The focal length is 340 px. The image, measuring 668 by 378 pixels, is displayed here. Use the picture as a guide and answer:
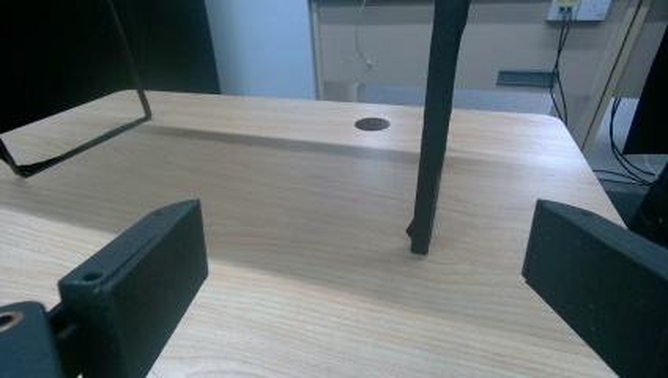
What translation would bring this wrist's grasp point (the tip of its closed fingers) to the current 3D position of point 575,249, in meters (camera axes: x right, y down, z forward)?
(0.047, 0.007, -0.034)

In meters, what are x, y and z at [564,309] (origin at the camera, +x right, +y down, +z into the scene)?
(0.056, 0.029, 0.082)

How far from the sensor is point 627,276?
0.066 m

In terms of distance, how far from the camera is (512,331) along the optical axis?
0.198m

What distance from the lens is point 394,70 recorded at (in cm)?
155.0

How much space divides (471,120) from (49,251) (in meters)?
0.500

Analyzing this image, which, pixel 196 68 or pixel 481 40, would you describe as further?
pixel 196 68

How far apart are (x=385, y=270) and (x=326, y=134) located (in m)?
0.260

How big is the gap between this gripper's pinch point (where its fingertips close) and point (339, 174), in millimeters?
257

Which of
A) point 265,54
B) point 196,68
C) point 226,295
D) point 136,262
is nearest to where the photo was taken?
point 136,262

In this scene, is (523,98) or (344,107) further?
(523,98)

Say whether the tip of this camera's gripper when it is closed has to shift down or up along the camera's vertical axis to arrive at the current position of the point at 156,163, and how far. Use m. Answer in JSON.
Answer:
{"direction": "up", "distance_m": 0.038}

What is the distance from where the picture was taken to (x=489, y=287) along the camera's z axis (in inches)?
8.91

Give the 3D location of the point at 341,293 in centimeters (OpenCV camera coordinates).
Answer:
(0.5, 7.0, 22.7)

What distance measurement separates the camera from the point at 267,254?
26.4 centimetres

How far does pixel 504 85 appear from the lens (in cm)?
143.8

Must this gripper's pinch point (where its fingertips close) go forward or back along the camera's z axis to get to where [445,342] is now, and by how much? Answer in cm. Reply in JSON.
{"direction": "forward", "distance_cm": 8.1}

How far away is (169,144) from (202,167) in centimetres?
10.2

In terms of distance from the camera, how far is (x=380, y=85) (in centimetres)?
161.4

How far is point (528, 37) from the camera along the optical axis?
4.306 feet

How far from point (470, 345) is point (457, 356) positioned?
11 millimetres

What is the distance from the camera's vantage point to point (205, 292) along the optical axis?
0.233 m

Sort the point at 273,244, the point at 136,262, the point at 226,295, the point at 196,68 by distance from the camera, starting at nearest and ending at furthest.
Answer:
the point at 136,262
the point at 226,295
the point at 273,244
the point at 196,68

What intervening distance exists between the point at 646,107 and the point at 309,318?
144.5 centimetres

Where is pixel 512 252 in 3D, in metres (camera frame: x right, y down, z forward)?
(0.133, 0.048, 0.253)

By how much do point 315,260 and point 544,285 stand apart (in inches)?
7.20

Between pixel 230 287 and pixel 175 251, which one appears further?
pixel 230 287
